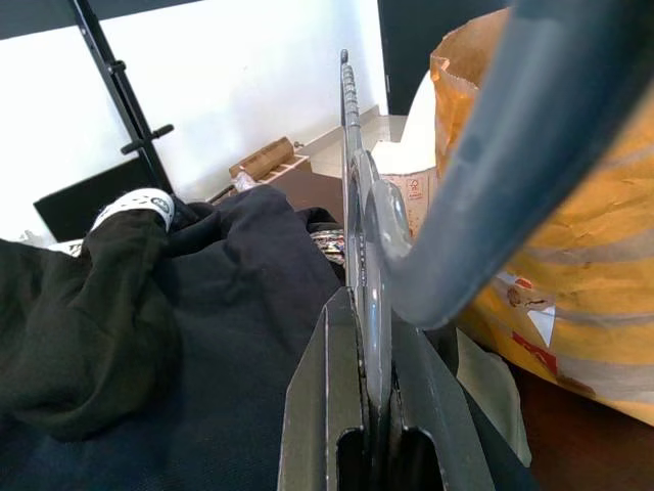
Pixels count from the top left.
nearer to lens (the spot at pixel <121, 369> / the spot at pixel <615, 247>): spot at pixel <121, 369>
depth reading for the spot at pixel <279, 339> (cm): 24.2
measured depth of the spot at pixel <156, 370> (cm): 19.6
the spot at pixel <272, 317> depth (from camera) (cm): 25.5
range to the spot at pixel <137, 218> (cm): 27.2
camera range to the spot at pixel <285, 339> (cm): 24.2
